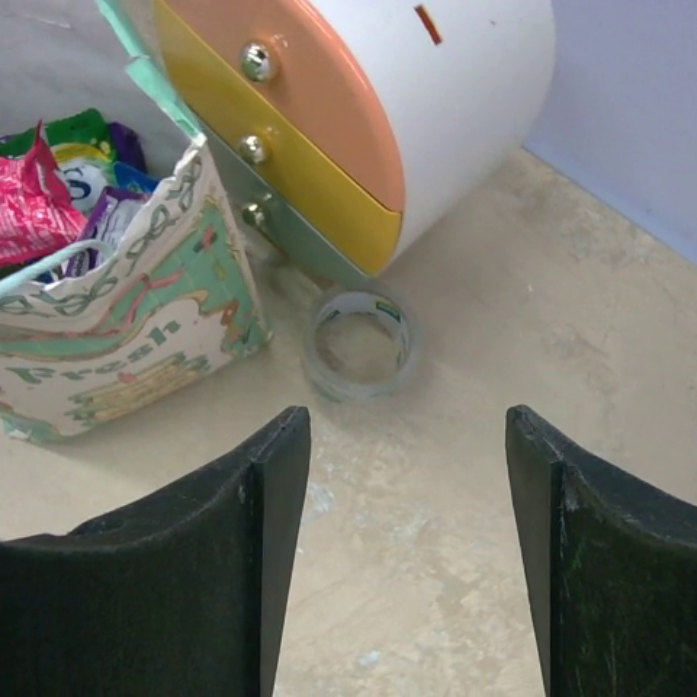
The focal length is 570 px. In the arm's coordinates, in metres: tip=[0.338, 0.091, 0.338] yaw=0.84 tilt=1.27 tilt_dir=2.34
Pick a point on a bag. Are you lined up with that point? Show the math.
Bag: at (68, 355)
Where the gripper would land if lowered straight down: (324, 521)
Error right in the image ~ -0.136 m
Error up in the image ~ 0.058 m
Image right, in the arm's axes = (cos(yaw), sin(yaw)) = (cos(0.84), sin(0.84)) = (0.667, 0.745)
Image up, in the arm's axes = (-sin(yaw), cos(yaw)) = (-0.745, 0.667)
Move = error right * image right + error up * image up = -0.136 * (0.667, 0.745) + 0.058 * (-0.745, 0.667) = (-0.134, -0.063) m
Goal = tip + move = (0.338, 0.091) + (-0.134, -0.063) = (0.204, 0.028) m
Distance to move = sqrt((-0.134)**2 + (-0.063)**2) = 0.148 m
Lined up (within 0.02 m)? 0.148 >= 0.02, so no
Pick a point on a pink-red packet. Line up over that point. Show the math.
Pink-red packet: at (6, 214)
Where the gripper would land if lowered straight down: (324, 521)
Error right in the image ~ -0.188 m
Error up in the image ~ 0.141 m
Image right, in the arm's axes = (cos(yaw), sin(yaw)) = (cos(0.84), sin(0.84)) = (0.667, 0.745)
Image up, in the arm's axes = (-sin(yaw), cos(yaw)) = (-0.745, 0.667)
Move = error right * image right + error up * image up = -0.188 * (0.667, 0.745) + 0.141 * (-0.745, 0.667) = (-0.230, -0.046) m
Goal = tip + move = (0.338, 0.091) + (-0.230, -0.046) = (0.108, 0.045) m
Distance to move = sqrt((-0.230)**2 + (-0.046)**2) = 0.235 m
Already lined up (within 0.02 m)? 0.235 >= 0.02, so no
